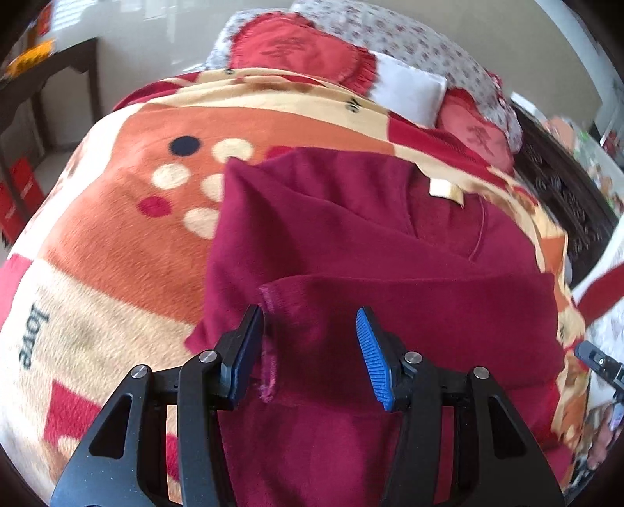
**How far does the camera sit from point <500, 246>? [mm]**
approximately 215 millimeters

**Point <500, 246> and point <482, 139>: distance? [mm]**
approximately 706 millimeters

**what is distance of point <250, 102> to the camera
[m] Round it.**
approximately 0.25 meters

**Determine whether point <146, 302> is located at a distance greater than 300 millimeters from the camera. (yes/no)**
no

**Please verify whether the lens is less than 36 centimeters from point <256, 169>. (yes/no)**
yes

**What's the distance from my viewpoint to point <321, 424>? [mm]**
approximately 121 millimeters

